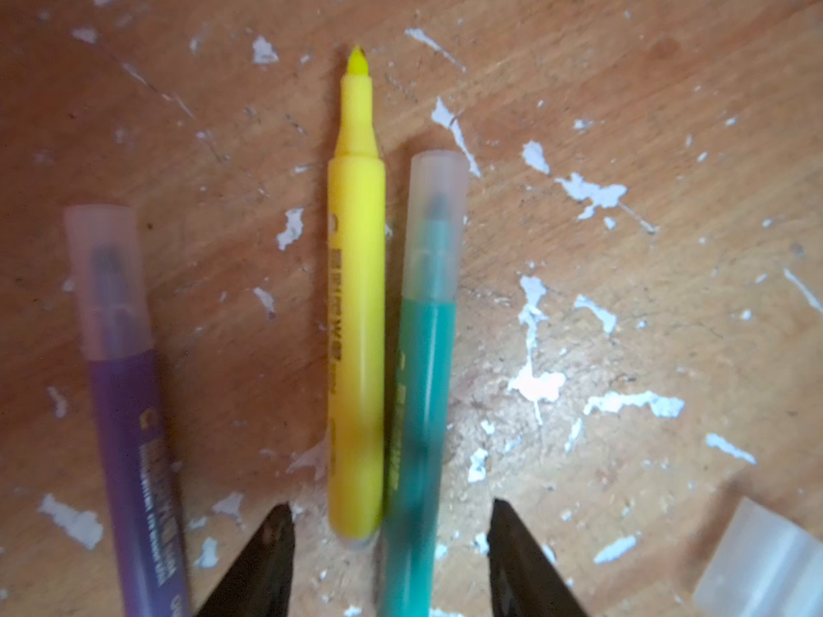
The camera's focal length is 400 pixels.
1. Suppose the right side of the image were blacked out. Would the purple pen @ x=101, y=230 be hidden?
no
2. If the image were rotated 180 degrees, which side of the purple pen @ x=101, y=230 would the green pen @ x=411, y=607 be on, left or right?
left
